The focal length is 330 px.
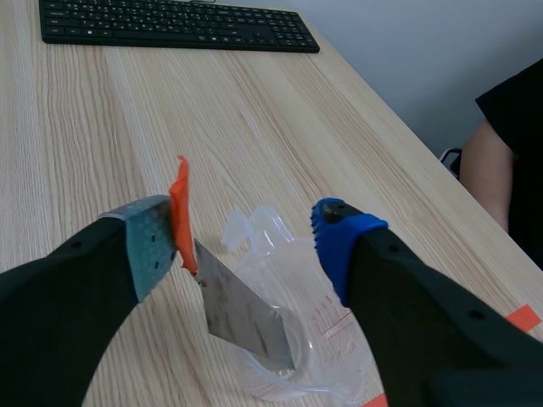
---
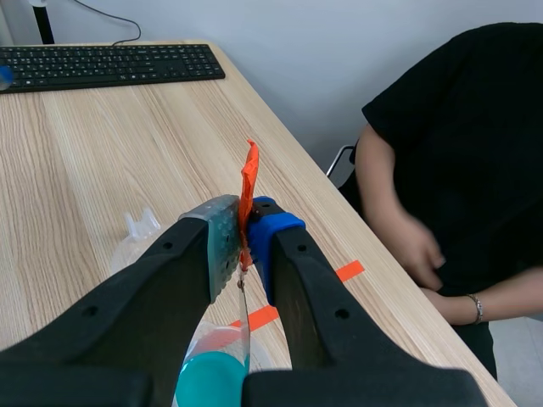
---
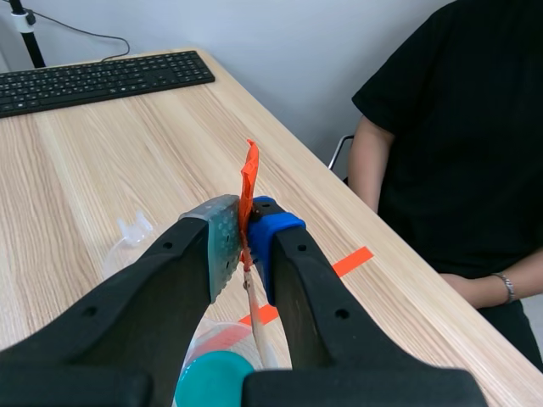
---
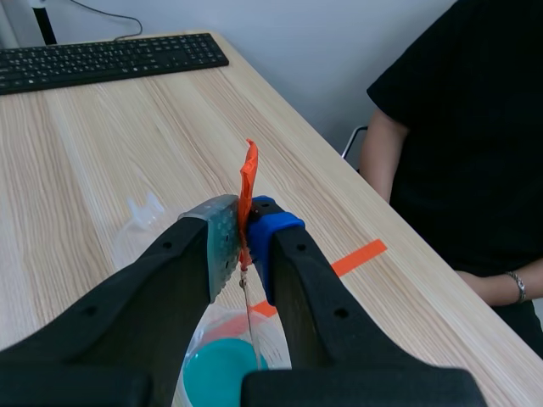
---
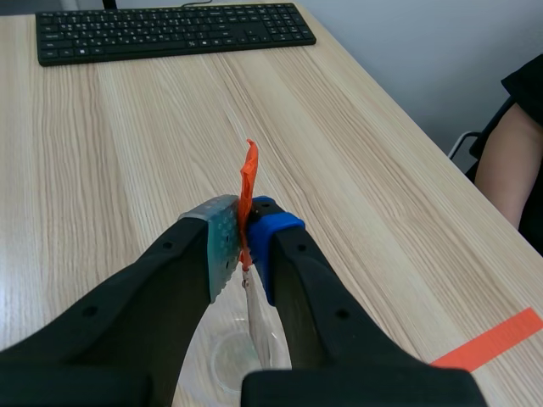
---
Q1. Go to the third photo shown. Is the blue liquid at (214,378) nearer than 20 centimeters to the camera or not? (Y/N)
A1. N

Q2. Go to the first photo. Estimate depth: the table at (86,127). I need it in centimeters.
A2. 35.3 centimeters from the camera.

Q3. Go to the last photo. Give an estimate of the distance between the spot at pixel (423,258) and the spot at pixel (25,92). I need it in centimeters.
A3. That's roughly 51.5 centimeters.

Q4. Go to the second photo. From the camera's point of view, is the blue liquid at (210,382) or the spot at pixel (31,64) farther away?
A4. I think the spot at pixel (31,64).

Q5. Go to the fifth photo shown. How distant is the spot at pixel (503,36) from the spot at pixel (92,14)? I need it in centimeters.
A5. 70.8 centimeters

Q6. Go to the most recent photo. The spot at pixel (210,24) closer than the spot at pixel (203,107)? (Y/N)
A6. N

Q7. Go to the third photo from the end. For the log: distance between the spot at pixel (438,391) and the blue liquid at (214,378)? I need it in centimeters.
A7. Somewhere around 33.6 centimeters.

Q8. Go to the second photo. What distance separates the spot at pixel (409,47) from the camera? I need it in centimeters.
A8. The spot at pixel (409,47) sits about 76.0 centimeters away.

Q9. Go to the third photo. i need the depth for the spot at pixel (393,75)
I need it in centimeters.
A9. The spot at pixel (393,75) sits about 63.2 centimeters away.

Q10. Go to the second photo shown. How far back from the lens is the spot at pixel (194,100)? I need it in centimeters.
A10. The spot at pixel (194,100) sits about 66.7 centimeters away.

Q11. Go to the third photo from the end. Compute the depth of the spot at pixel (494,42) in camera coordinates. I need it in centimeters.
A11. It's 50.9 centimeters away.

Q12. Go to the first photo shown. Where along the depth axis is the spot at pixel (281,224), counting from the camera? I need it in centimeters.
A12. 33.9 centimeters or so.

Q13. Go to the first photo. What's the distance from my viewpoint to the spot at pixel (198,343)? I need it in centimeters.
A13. Its depth is about 25.0 centimeters.

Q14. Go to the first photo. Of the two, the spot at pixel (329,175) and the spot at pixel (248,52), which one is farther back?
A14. The spot at pixel (248,52) lies farther out.

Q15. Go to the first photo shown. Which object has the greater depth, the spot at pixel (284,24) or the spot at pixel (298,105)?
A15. The more distant is the spot at pixel (284,24).

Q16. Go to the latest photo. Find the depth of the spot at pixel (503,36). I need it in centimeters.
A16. 60.1 centimeters from the camera.

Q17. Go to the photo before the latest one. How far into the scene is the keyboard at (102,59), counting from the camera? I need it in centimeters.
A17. Estimated at 63.0 centimeters.

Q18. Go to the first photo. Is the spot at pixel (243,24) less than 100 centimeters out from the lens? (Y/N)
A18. Y

